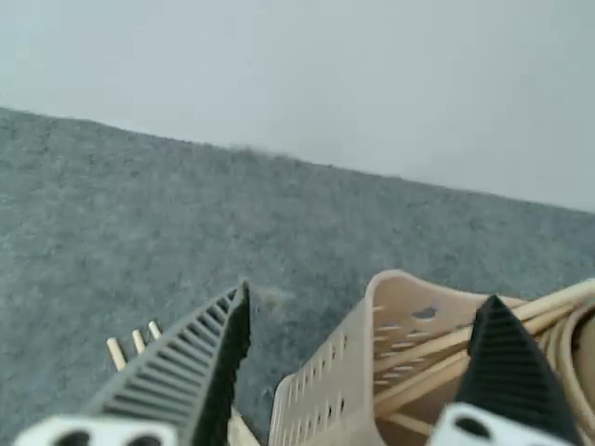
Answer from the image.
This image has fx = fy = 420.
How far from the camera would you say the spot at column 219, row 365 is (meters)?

Depth: 0.094 meters.

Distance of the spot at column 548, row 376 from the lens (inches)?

I'd estimate 3.4 inches.

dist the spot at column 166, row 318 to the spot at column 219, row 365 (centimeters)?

I get 20.3 centimeters.

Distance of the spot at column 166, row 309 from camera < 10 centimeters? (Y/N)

N

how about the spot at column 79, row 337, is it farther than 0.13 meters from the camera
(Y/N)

Y

